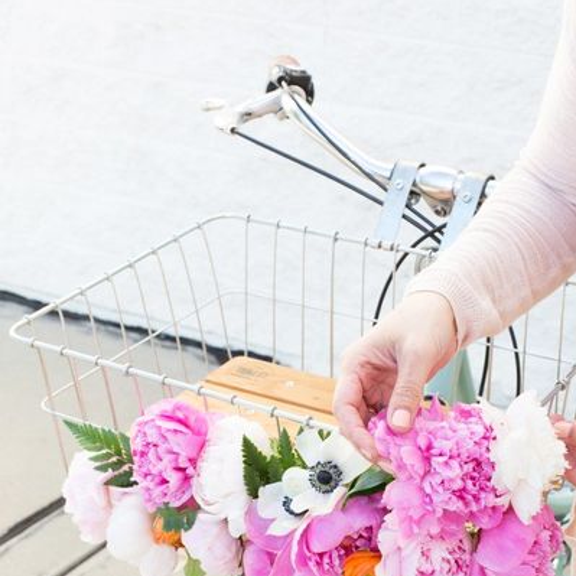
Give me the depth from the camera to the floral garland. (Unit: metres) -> 1.39 m
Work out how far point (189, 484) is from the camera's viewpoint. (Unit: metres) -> 1.42 m
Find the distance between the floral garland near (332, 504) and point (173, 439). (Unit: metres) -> 0.14 m
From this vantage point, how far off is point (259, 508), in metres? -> 1.41 m
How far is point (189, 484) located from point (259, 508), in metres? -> 0.06 m
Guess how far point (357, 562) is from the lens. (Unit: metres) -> 1.40 m
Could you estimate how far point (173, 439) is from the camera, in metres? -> 1.40 m
